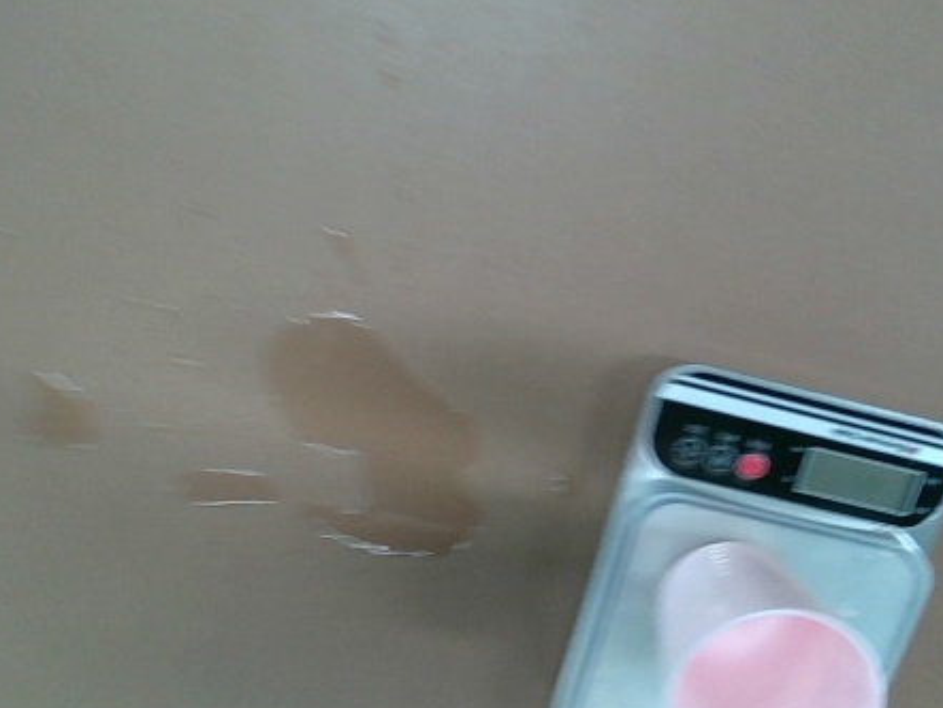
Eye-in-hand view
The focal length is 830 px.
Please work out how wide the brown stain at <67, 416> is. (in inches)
Looks like 1.0in.
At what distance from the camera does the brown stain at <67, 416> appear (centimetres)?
Depth: 37.2cm.
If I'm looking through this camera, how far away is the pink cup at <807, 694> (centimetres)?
The camera is 30.4cm from the pink cup at <807, 694>.
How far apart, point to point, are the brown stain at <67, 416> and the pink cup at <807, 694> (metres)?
About 0.336m.
